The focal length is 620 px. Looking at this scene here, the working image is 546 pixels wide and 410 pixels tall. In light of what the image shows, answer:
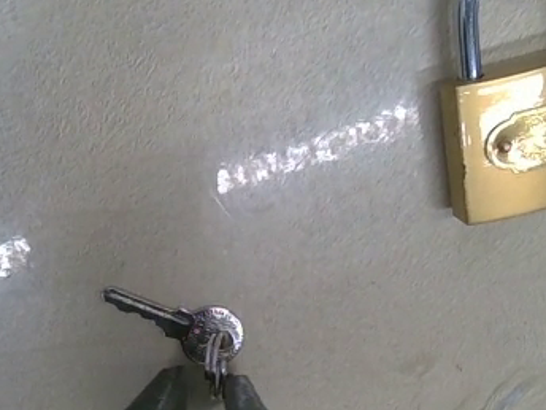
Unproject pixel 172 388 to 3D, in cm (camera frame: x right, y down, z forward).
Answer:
(-2.0, 3.7, 12.1)

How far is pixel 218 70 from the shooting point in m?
0.127

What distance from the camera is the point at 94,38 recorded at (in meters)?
0.120

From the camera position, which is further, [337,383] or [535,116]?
[337,383]

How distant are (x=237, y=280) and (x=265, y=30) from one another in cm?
5.4

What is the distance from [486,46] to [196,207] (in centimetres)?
7.0

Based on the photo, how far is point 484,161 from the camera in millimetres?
134

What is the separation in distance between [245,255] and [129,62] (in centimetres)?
4.8

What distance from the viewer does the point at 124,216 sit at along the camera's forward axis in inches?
5.17

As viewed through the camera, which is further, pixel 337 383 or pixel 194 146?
pixel 337 383

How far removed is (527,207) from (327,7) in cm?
6.0

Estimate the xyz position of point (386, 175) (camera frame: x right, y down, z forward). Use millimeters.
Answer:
(25, -6, 142)

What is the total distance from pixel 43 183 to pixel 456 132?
0.281ft

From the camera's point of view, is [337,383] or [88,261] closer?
[88,261]

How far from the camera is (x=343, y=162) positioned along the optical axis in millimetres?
139

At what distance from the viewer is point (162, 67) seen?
0.124 meters

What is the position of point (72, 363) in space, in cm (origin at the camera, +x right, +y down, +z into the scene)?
(-4.7, 3.7, 13.9)

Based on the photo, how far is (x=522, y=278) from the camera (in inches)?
6.25

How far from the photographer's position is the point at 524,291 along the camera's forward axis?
0.526ft

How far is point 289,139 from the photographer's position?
0.134 metres
